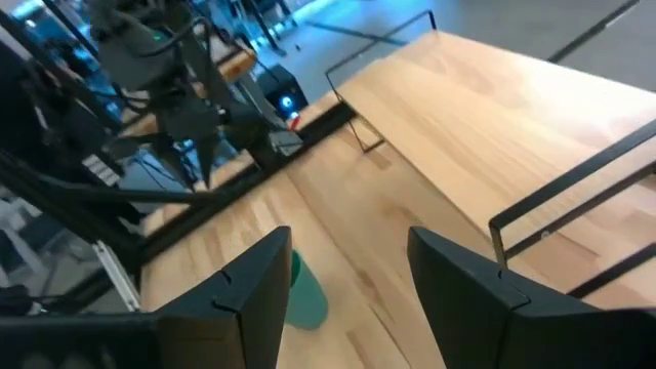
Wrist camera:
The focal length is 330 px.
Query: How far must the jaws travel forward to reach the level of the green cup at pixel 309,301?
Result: 23.4 centimetres
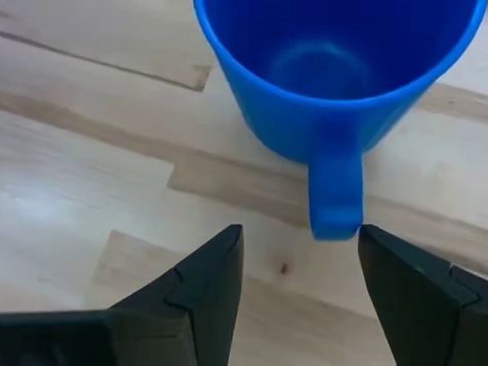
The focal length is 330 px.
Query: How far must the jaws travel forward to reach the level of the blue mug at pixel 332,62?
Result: 9.9 centimetres
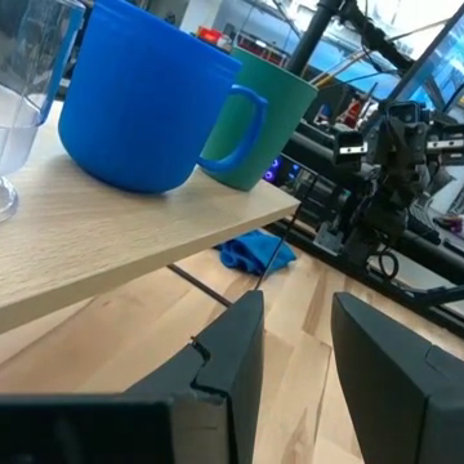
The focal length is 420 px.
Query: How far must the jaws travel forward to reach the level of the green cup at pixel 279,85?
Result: 25.9 centimetres
